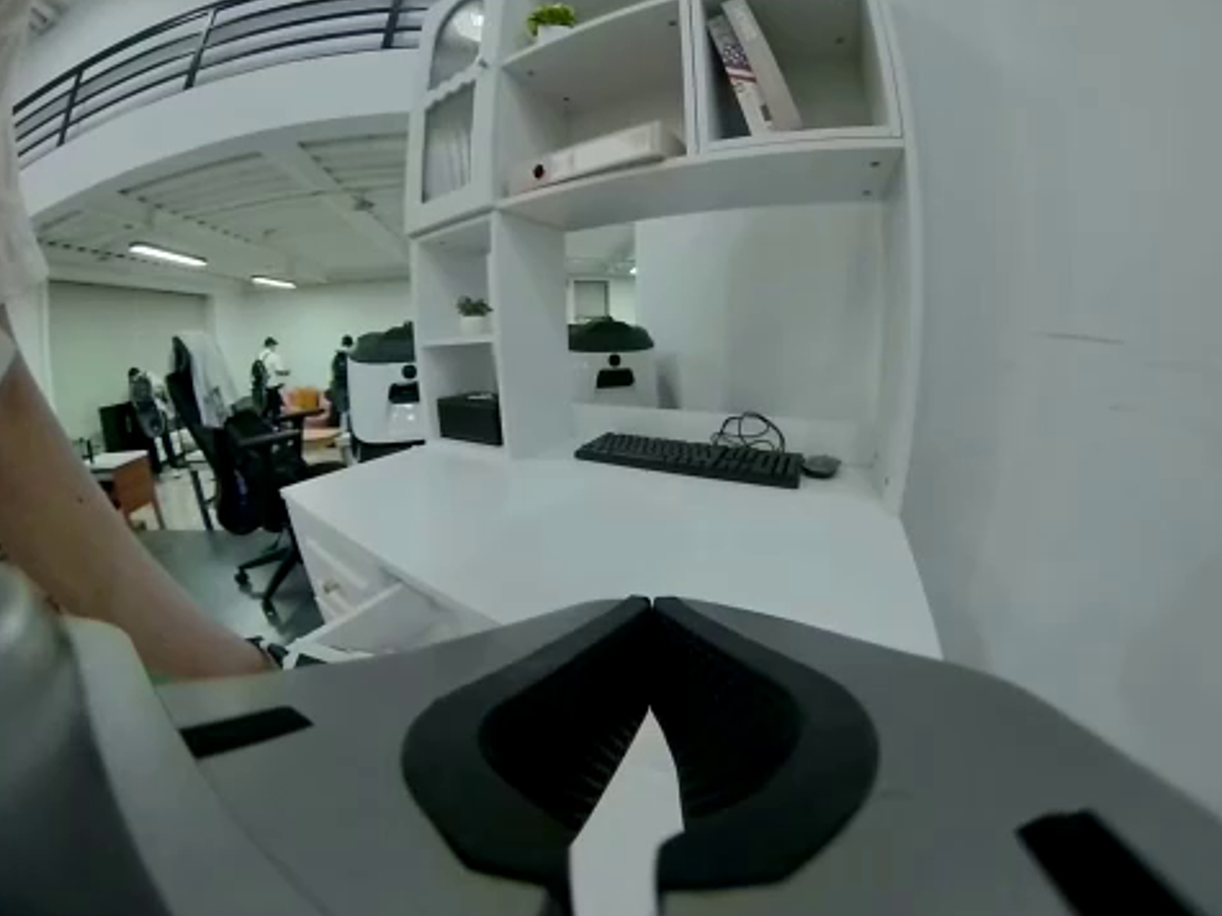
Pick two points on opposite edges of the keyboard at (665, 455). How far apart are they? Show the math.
Physical span ≈ 42.7 cm
Endpoints: (583, 446), (798, 472)
Span in pixels = √((798 - 583)² + (472 - 446)²) = 217 px
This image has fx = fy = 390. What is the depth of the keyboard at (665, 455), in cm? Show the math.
Distance = focal length · physical span / span in pixels = 390 · 42.7 / 217 = 76.7 cm
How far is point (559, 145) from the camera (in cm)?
78.5
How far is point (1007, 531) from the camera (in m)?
0.529
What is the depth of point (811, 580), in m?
0.391
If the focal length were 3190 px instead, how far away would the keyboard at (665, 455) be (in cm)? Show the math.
Distance = focal length · physical span / span in pixels = 3190 · 42.7 / 217 = 627.7 cm
